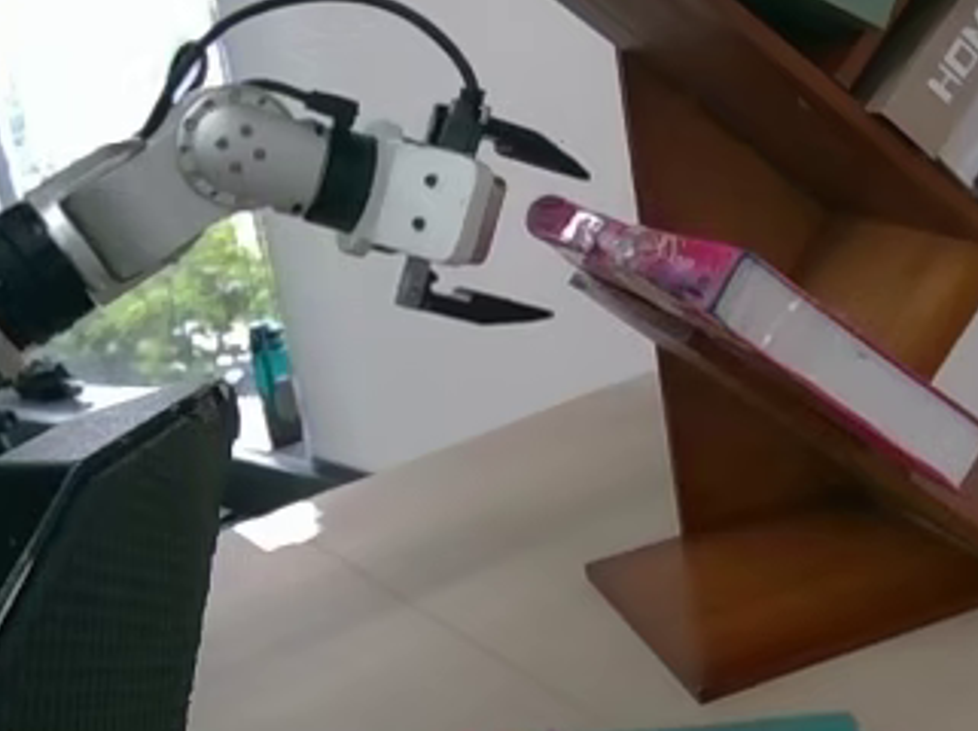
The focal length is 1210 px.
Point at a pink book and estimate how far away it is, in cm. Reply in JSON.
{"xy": [705, 281], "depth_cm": 38.8}
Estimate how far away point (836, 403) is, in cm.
39.0
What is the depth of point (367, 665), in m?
0.592
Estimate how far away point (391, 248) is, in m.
0.511
